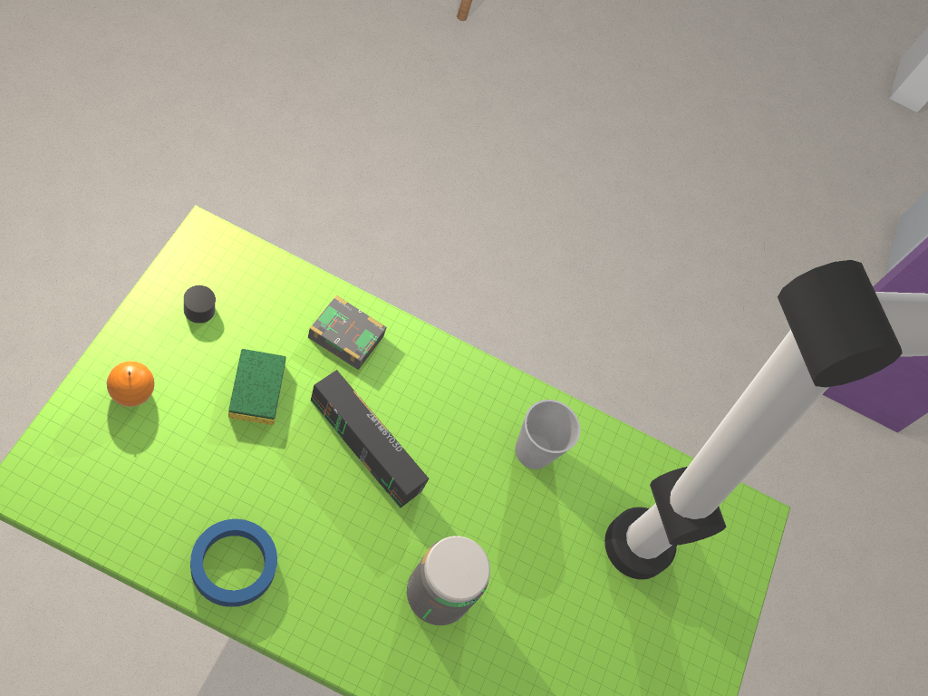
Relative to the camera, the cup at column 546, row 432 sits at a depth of 1.5 metres.
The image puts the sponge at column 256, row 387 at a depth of 1.4 metres.
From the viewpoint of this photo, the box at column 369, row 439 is 1.4 metres away.
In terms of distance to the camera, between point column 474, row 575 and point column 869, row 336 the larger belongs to point column 474, row 575.
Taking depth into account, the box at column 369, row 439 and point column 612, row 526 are 0.4 metres apart.
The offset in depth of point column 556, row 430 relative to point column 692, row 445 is -1.0 metres.
